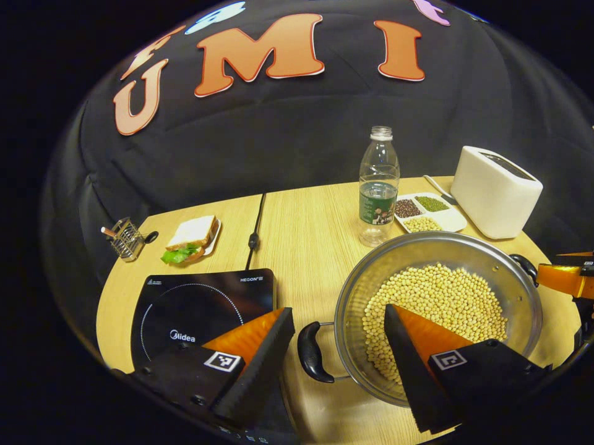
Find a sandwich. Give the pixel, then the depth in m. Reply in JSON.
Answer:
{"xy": [192, 238], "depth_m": 0.367}

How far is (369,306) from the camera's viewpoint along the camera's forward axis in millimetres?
225

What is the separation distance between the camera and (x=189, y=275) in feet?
0.93

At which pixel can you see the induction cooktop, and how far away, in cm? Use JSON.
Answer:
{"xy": [198, 302], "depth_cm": 23.8}

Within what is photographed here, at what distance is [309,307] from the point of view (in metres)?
0.26

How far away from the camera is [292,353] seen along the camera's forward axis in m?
0.20

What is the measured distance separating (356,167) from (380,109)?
0.21 m

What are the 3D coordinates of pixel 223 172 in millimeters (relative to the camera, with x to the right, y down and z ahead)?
(-239, -176, 581)

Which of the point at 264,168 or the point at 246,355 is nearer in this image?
the point at 246,355

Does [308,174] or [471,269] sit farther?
[308,174]

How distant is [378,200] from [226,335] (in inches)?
10.54

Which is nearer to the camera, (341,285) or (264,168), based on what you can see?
(341,285)

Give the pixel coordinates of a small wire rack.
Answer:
(125,238)

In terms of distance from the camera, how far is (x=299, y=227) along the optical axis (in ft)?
1.35

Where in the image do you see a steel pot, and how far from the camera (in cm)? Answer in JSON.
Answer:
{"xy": [494, 272], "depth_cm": 18.1}

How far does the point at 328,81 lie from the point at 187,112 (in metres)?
0.40

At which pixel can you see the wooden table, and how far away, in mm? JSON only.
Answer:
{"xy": [309, 247], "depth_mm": 359}

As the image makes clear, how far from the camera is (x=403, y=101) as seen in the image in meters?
0.37

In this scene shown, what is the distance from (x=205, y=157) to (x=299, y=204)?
13.62 inches

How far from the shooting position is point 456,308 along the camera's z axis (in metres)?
0.18

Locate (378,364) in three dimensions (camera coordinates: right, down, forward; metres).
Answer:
(0.083, 0.184, 0.154)

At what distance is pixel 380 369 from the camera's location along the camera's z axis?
149 millimetres
